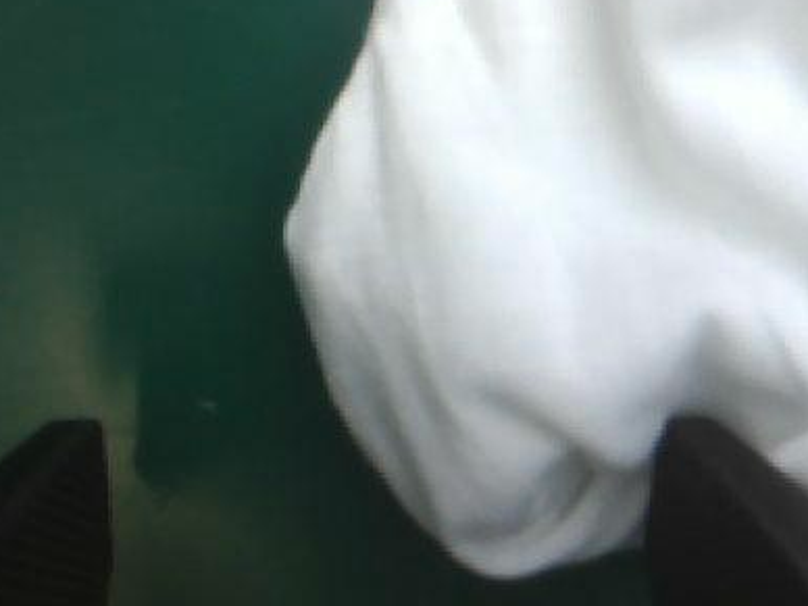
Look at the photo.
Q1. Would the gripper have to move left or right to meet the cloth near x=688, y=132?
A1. Right, no doubt.

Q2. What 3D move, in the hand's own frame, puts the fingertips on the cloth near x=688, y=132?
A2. Move 3.2 cm to the right, 4.2 cm up and 0.6 cm forward.

